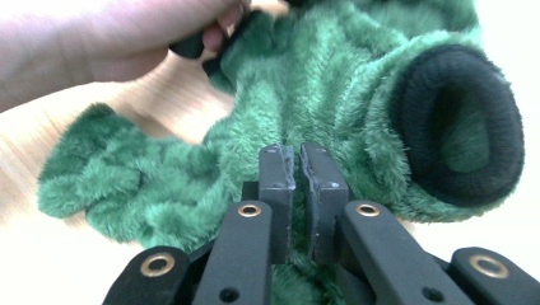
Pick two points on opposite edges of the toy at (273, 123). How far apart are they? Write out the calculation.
True size: about 20.4 cm
Opposite edges: (56, 148), (511, 96)
Size in the image = sqrt((511 - 56)^2 + (148 - 96)^2) = 458 px
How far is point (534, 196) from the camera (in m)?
0.124
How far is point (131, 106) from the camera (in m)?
0.186
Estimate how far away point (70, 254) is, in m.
0.144
